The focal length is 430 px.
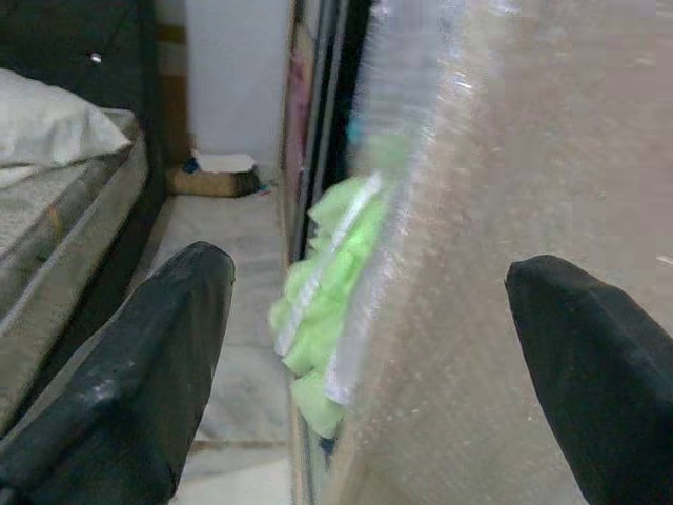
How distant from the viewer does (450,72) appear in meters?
0.18

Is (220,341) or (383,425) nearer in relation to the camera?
(220,341)

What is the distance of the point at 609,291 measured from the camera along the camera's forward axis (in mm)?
75

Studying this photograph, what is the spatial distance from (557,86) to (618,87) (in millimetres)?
26

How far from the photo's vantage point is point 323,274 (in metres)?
0.79

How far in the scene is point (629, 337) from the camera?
6.5 centimetres

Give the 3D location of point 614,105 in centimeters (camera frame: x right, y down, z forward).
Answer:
(12.3, -6.3, 18.7)

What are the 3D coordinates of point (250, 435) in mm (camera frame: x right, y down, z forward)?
(-182, 394, 895)

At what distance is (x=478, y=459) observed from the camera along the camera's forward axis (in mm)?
330

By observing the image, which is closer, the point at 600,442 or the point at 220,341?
the point at 600,442

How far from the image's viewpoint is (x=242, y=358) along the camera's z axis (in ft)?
3.42

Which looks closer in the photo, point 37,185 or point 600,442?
point 600,442

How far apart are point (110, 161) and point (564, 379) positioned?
1.20m

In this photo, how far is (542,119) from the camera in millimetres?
192

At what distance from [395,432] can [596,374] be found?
10.67 inches

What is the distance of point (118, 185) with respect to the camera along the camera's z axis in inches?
43.31

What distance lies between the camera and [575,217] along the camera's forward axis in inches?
8.50

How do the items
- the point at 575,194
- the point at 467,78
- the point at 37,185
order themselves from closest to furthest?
the point at 467,78
the point at 575,194
the point at 37,185

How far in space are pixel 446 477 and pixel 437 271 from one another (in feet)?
0.69

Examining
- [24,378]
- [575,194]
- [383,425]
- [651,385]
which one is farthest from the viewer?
[24,378]

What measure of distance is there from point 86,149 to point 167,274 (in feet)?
3.60

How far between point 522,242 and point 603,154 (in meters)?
0.06

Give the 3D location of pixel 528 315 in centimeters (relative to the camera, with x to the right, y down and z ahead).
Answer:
(4.2, 1.5, 9.4)
